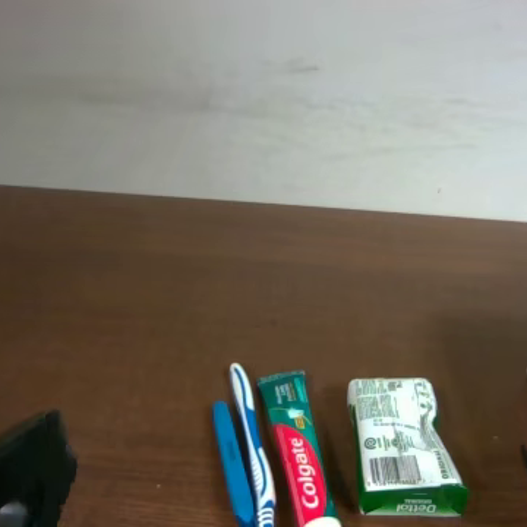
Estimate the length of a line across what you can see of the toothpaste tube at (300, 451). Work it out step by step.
Real size ≈ 2.2 cm
Edge pixels: (281, 456), (318, 447)
Apparent size = √((318 − 281)² + (456 − 447)²) = 38 px
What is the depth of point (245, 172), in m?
0.619
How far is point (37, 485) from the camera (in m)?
0.083
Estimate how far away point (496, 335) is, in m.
0.409
